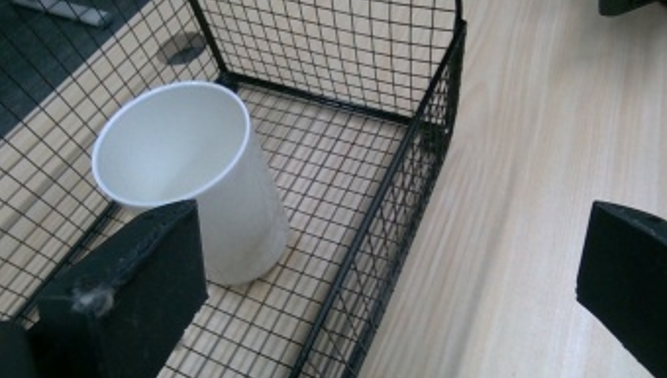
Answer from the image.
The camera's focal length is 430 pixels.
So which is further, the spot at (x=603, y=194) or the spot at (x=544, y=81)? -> the spot at (x=544, y=81)
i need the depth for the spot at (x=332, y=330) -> around 249 mm
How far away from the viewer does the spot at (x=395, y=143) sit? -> around 320 mm
